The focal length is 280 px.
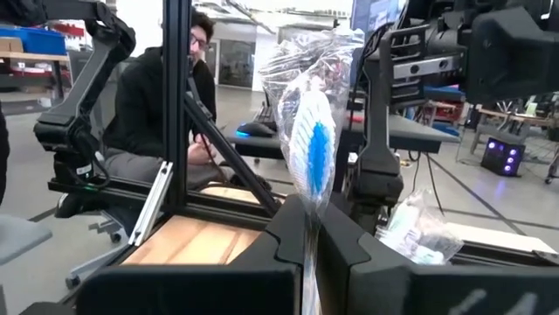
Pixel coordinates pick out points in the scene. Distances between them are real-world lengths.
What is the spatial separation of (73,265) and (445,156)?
519.5 centimetres

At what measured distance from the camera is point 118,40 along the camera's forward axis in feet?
2.019

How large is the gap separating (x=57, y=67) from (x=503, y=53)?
4.293m

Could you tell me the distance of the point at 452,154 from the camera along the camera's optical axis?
16.230 feet

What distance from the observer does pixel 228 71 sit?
4455 mm

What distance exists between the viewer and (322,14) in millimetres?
4315

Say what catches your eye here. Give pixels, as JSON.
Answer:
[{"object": "clear wrapper", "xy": [311, 131]}]

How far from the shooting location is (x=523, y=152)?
3.970 metres

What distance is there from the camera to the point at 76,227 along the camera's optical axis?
1.754 metres

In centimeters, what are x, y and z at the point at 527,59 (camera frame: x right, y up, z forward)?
(15.0, 6.0, 17.0)

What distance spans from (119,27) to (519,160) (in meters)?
5.059

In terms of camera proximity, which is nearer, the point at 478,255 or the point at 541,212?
the point at 478,255

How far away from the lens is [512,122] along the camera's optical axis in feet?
15.030

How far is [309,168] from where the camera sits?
0.088 metres

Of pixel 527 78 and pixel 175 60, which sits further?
pixel 175 60

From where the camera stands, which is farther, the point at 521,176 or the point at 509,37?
the point at 521,176

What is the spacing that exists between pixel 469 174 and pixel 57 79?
5519mm

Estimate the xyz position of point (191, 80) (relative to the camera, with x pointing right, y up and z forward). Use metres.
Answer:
(-0.150, 0.134, 0.483)
